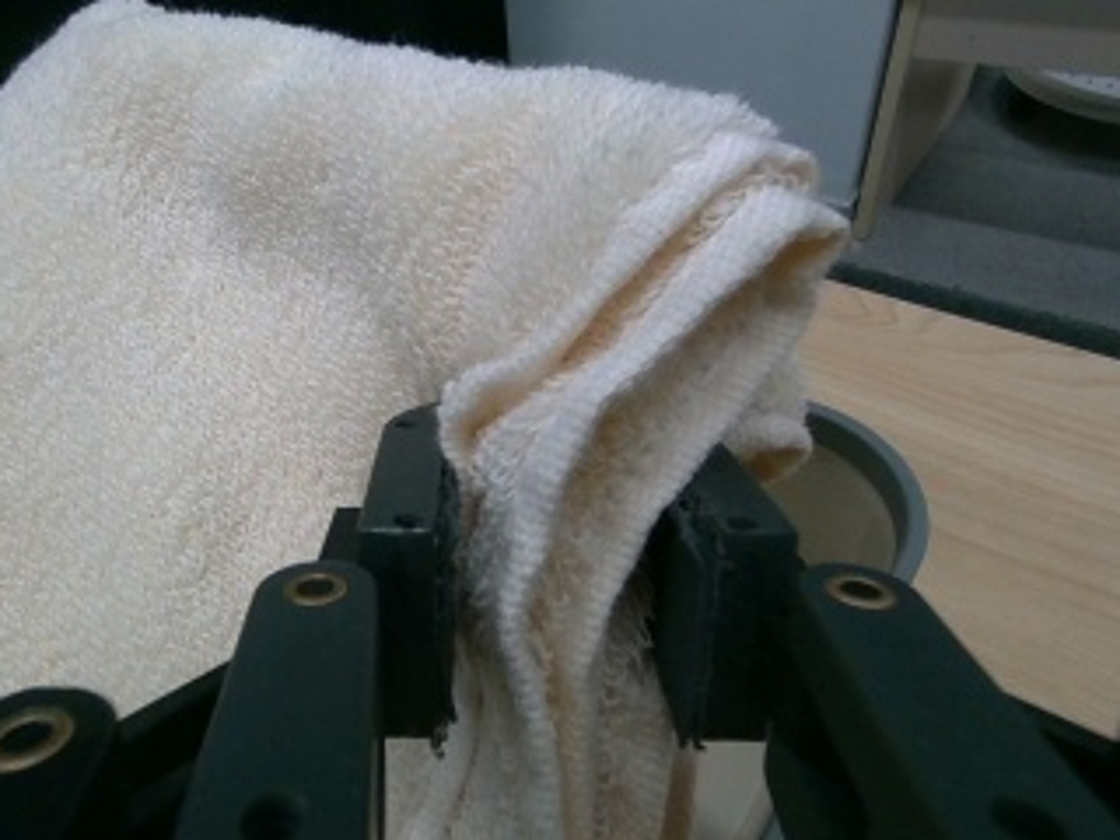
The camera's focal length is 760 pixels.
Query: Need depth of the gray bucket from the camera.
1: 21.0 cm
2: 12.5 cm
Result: 1
